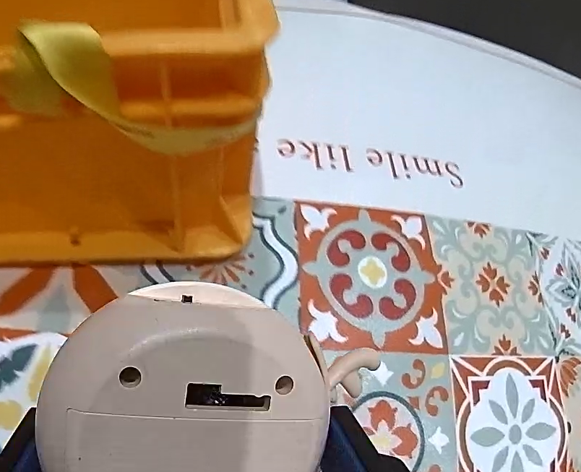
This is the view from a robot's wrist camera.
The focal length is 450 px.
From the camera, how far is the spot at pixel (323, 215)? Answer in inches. 11.5 inches
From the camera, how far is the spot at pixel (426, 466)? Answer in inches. 8.4 inches
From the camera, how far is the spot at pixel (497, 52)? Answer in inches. 19.3 inches
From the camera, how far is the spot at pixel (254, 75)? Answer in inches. 6.1 inches
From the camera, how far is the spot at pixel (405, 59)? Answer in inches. 16.7 inches
